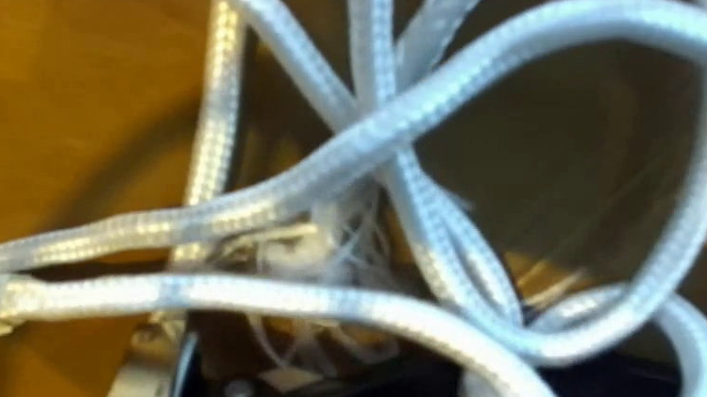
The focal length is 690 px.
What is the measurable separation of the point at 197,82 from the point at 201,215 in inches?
0.93

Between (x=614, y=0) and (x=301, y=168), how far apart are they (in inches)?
2.15

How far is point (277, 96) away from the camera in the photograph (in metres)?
0.127

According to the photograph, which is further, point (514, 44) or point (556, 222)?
point (556, 222)

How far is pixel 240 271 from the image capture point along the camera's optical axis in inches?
5.16

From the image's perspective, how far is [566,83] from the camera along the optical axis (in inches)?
4.87

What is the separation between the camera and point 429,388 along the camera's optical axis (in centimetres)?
12.1

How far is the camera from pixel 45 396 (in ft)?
0.466

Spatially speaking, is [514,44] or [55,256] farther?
[55,256]

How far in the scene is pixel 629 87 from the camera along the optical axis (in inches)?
4.85

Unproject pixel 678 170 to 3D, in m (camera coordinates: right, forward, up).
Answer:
(0.059, 0.126, 0.005)

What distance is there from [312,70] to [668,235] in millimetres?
68

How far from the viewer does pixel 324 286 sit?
0.399 feet

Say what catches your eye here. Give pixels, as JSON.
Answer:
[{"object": "rope", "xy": [622, 16]}]

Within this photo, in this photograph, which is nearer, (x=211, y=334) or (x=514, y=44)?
(x=514, y=44)

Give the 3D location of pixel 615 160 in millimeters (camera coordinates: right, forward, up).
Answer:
(48, 126, 7)

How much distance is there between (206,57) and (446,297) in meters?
0.060

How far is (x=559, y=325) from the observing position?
125mm
